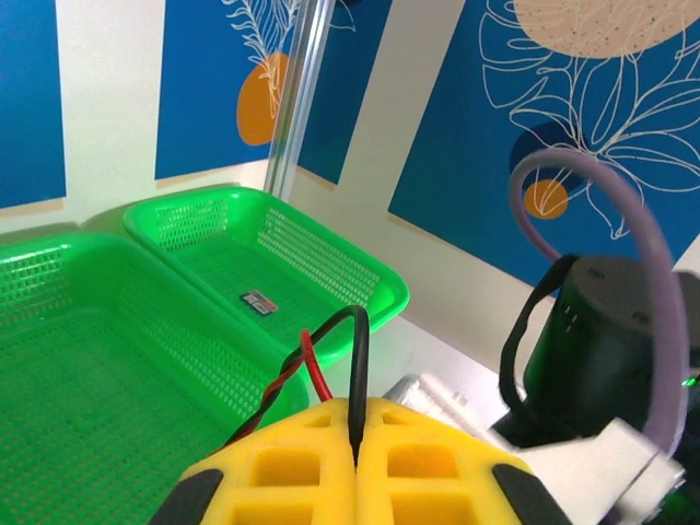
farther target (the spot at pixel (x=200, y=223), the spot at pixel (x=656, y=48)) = the spot at pixel (x=200, y=223)
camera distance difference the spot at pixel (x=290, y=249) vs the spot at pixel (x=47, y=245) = 25.1 cm
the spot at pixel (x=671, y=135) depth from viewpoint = 53.8 cm
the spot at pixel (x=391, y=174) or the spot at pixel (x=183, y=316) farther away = the spot at pixel (x=391, y=174)
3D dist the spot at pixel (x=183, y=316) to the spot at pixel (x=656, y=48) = 65.2 cm
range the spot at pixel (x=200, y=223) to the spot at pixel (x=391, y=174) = 33.0 cm
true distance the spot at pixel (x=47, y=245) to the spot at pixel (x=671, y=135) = 76.5 cm
